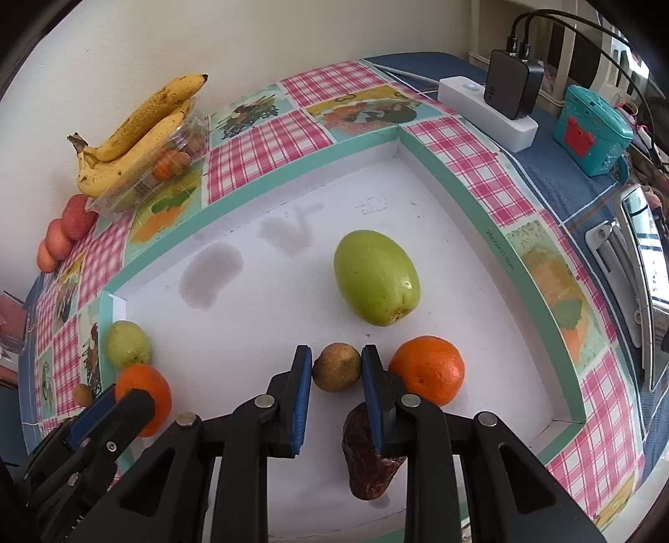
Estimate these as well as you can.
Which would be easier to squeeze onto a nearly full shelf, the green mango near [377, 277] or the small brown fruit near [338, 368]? the small brown fruit
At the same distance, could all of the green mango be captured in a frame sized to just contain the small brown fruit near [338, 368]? no
